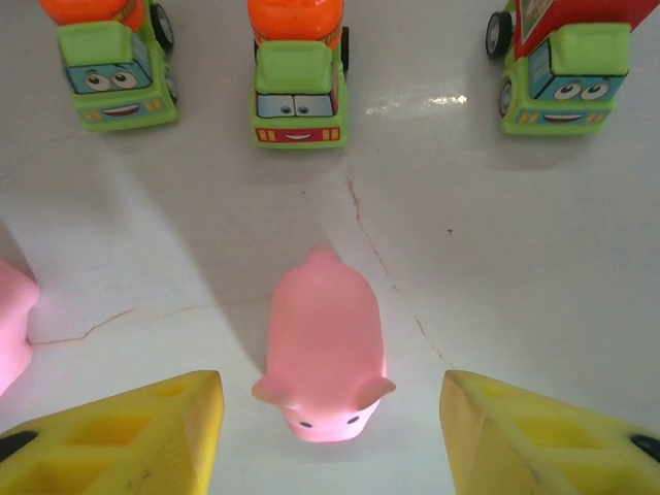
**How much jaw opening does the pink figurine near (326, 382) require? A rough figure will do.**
The pink figurine near (326, 382): about 3 cm.

